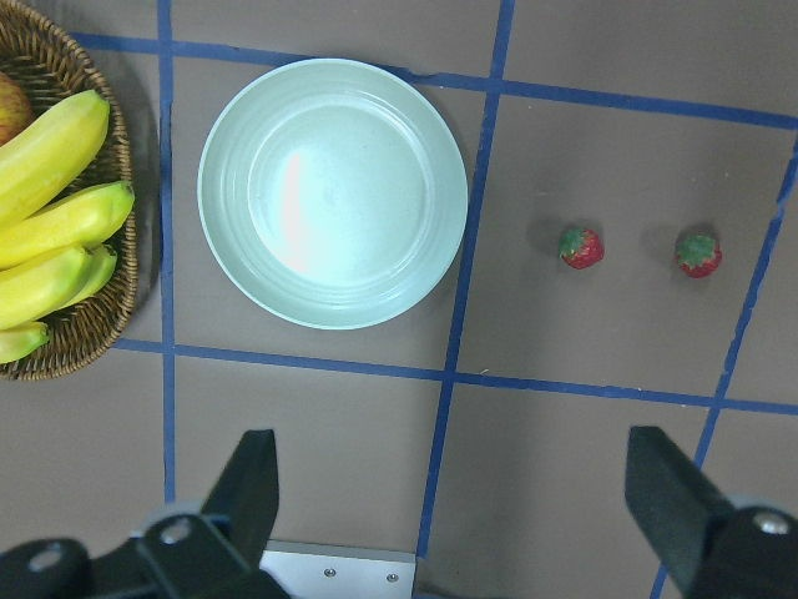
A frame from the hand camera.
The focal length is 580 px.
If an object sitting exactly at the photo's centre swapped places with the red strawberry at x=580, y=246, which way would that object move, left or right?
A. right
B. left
A

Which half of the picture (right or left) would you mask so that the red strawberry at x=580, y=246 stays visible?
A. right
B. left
B

